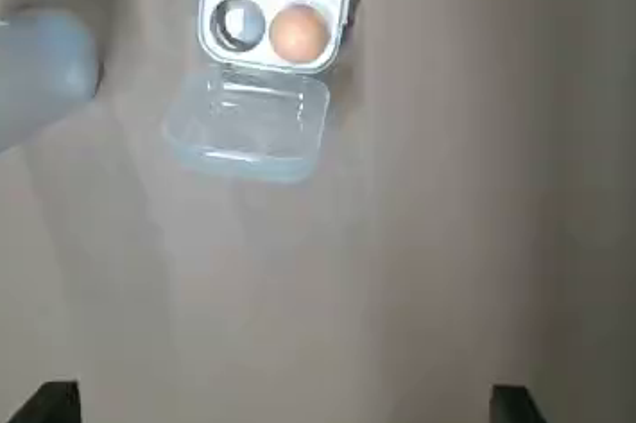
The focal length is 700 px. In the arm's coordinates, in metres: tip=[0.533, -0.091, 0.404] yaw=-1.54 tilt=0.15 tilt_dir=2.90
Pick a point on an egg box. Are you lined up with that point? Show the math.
Egg box: pixel (271, 0)
Going straight down, the gripper lands at: (346, 93)
Gap right in the image ≈ -0.053 m
Gap up in the image ≈ 0.072 m
Image right, in the arm's axes = (cos(yaw), sin(yaw)) = (cos(-1.54), sin(-1.54)) = (0.031, -1.000)
Image up, in the arm's axes = (-sin(yaw), cos(yaw)) = (1.000, 0.031)
Move = gap right × image right + gap up × image up = -0.053 × (0.031, -1.000) + 0.072 × (1.000, 0.031) = (0.070, 0.055) m
New position = tip + move = (0.533, -0.091) + (0.070, 0.055) = (0.603, -0.036) m
Length of the move = √(0.070² + 0.055²) = 0.089 m
Lined up (within 0.02 m)? 0.089 ≥ 0.02, so no
